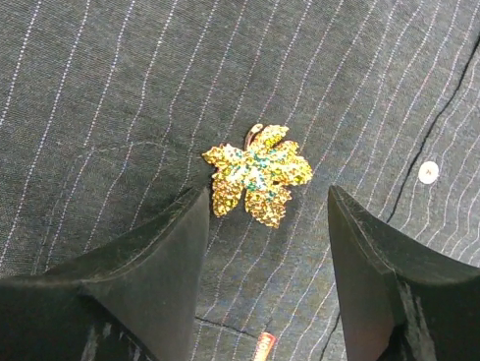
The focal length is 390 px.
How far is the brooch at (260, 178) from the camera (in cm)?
16.2
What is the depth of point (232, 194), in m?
0.153
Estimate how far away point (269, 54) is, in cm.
14.5
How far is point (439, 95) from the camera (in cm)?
18.6
